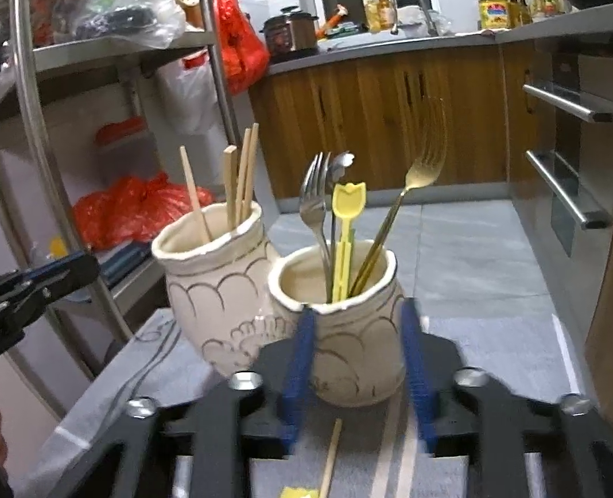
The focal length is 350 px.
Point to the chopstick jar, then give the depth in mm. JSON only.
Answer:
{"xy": [216, 290], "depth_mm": 213}

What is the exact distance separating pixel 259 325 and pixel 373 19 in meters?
2.089

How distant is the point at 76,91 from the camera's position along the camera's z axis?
0.750m

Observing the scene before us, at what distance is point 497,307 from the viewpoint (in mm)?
935

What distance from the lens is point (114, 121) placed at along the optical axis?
89.7cm

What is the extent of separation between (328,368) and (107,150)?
0.880 metres

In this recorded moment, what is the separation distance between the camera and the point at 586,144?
0.520 meters

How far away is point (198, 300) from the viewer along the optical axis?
0.215 metres

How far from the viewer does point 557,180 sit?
700mm

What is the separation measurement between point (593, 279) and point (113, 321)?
3.013 feet

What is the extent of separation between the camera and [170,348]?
13.16 inches

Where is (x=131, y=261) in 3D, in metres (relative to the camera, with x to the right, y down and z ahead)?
(-0.338, 0.027, 0.621)

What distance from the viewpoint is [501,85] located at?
1.219 metres

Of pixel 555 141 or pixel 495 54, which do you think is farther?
pixel 495 54

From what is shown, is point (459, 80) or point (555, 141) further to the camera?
point (459, 80)

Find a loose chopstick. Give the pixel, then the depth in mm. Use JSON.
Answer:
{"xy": [322, 496], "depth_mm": 175}

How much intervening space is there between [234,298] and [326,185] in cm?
9.9

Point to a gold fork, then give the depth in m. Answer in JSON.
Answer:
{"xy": [420, 175], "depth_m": 0.212}

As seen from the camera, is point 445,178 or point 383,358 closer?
point 383,358

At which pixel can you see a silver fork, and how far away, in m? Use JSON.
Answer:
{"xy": [315, 198], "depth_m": 0.245}

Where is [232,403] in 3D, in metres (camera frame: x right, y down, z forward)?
(-0.018, 0.037, 0.077)

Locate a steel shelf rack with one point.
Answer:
(33, 89)

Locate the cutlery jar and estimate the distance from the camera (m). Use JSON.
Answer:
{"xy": [342, 324], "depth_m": 0.192}
